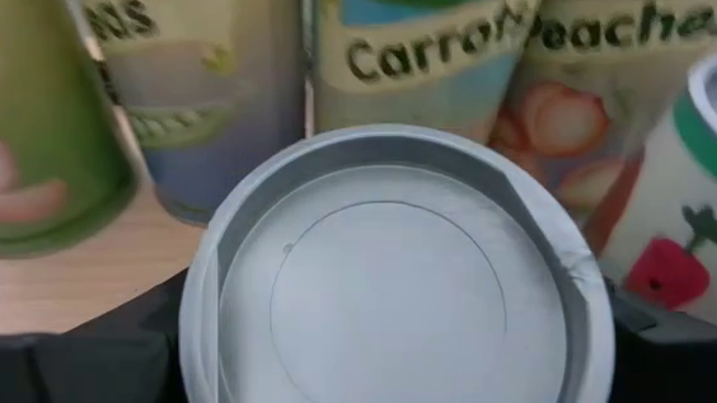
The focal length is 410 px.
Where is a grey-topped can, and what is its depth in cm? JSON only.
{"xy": [389, 244], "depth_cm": 7.7}
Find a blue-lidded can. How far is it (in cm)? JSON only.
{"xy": [423, 19], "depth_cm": 9.6}
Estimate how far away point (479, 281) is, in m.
0.07
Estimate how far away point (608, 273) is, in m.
0.10
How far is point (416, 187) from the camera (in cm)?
8.4
